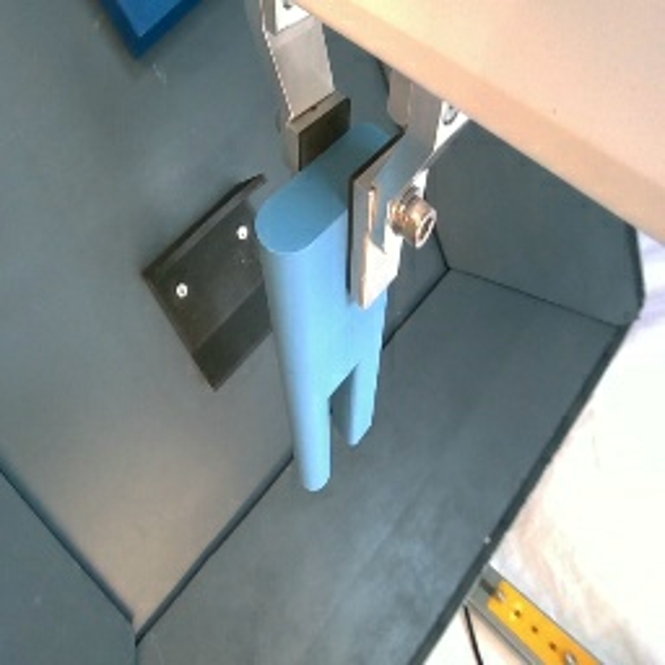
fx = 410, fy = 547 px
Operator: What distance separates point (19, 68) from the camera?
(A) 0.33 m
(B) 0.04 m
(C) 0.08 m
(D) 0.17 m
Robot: (A) 0.33 m
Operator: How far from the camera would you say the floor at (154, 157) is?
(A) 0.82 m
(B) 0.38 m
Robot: (B) 0.38 m
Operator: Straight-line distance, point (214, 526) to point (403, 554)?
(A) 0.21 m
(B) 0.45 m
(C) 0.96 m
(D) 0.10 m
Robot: (A) 0.21 m
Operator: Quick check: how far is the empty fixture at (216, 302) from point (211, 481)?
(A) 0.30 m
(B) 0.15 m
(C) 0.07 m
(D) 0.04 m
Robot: (B) 0.15 m
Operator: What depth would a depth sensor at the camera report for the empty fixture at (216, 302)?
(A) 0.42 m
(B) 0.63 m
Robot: (A) 0.42 m
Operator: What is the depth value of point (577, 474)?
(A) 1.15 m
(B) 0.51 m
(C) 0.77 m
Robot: (B) 0.51 m
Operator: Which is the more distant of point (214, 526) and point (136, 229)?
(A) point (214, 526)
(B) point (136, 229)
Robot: (A) point (214, 526)
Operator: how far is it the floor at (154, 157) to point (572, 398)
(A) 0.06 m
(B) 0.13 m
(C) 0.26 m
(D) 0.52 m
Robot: (D) 0.52 m
